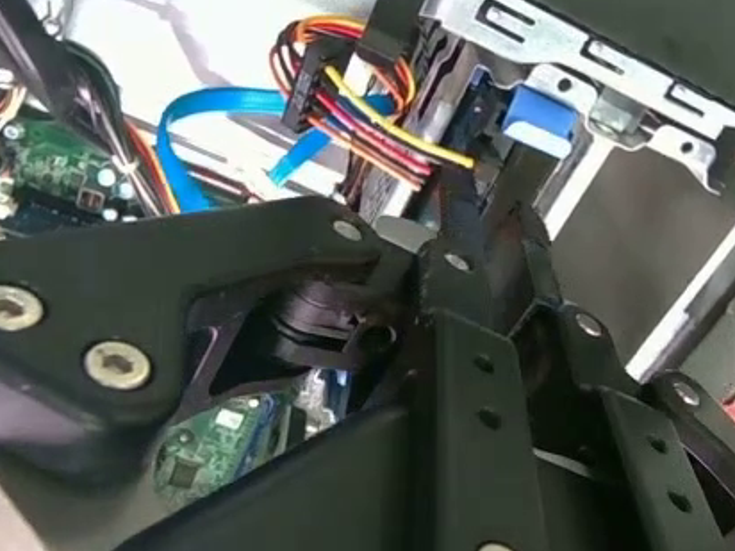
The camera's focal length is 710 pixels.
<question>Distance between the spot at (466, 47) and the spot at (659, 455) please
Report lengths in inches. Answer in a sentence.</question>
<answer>In the real scene, the spot at (466, 47) and the spot at (659, 455) are separated by 5.2 in, point to point.</answer>
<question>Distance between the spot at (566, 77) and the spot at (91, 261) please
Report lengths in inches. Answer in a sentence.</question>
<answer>In the real scene, the spot at (566, 77) and the spot at (91, 261) are separated by 4.6 in, point to point.</answer>
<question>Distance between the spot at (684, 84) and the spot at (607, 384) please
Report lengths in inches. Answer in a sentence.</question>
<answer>In the real scene, the spot at (684, 84) and the spot at (607, 384) are separated by 3.1 in, point to point.</answer>
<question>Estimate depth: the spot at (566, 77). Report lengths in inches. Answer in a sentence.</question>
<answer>The camera sees the spot at (566, 77) at a depth of 6.3 in.</answer>
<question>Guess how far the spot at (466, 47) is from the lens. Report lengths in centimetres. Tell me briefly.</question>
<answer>The depth of the spot at (466, 47) is 18.7 cm.</answer>
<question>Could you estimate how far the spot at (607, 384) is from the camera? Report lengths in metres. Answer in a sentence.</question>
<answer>From the viewpoint of this photo, the spot at (607, 384) is 0.108 m away.</answer>
